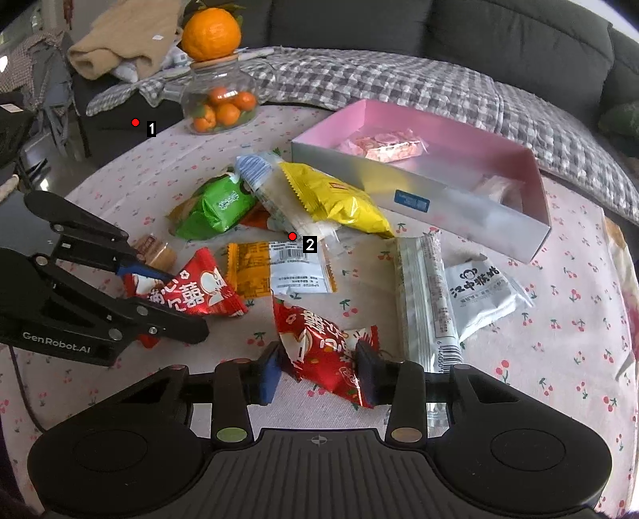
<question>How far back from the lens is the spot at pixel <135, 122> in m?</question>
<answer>0.706 m</answer>
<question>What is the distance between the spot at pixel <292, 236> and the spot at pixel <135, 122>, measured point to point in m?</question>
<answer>0.865 m</answer>
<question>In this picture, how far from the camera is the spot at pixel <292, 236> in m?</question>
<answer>0.220 m</answer>
